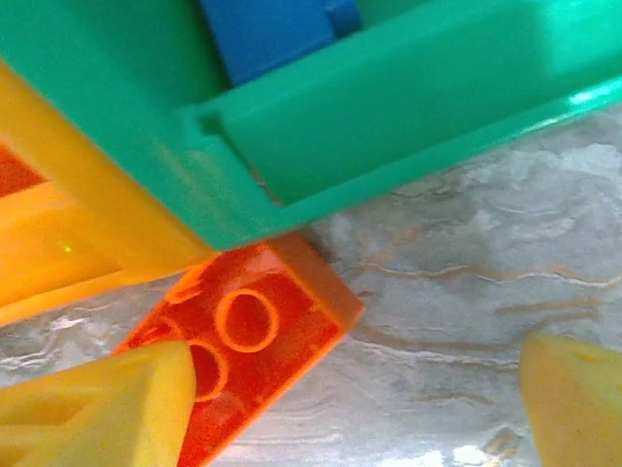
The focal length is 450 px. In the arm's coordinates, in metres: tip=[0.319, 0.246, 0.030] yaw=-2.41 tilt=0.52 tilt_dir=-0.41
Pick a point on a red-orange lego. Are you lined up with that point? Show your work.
Red-orange lego: pixel (260, 313)
Where the gripper would land: (372, 338)
Error right in the image ~ -0.021 m
Error up in the image ~ 0.009 m
Image right, in the arm's axes = (cos(yaw), sin(yaw)) = (cos(-2.41), sin(-2.41)) = (-0.744, -0.668)
Image up, in the arm's axes = (-sin(yaw), cos(yaw)) = (0.668, -0.744)
Move = error right * image right + error up * image up = -0.021 * (-0.744, -0.668) + 0.009 * (0.668, -0.744) = (0.022, 0.007) m
Goal = tip + move = (0.319, 0.246) + (0.022, 0.007) = (0.341, 0.253) m
Distance to move = sqrt(0.022**2 + 0.007**2) = 0.023 m
Lined up (within 0.02 m)? 0.023 >= 0.02, so no
